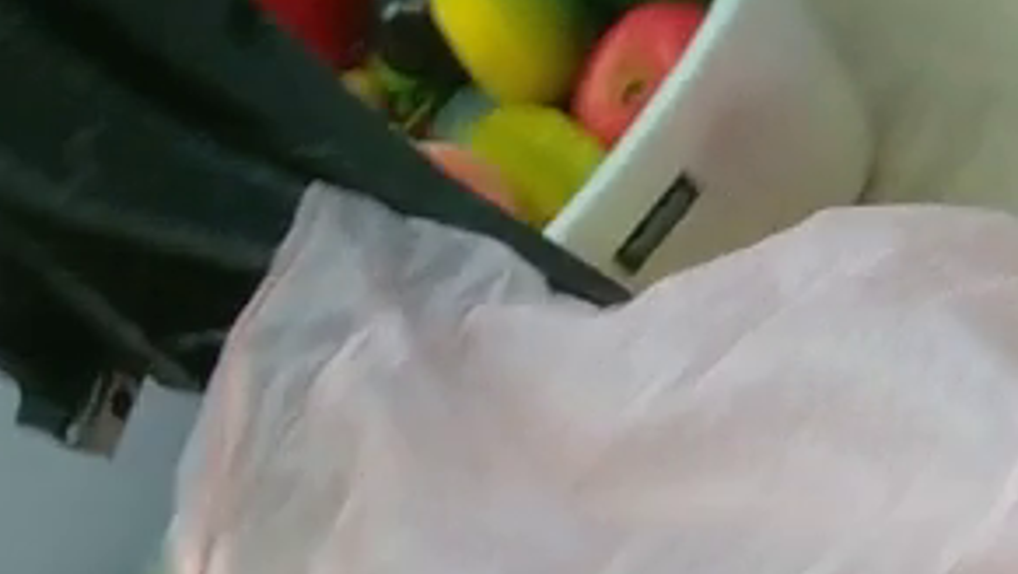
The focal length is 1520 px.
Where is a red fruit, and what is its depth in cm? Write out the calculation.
Pixel: (645, 43)
Edge pixels: (585, 125), (675, 0)
Apparent size = √((675 − 585)² + (125 − 0)²) = 154 px
Real size ≈ 6.1 cm
Distance from the camera = focal length × real size / apparent size = 1520 × 6.1 / 154 = 60.2 cm
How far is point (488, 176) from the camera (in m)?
0.585
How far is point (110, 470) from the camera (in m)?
0.924
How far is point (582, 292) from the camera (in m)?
0.249
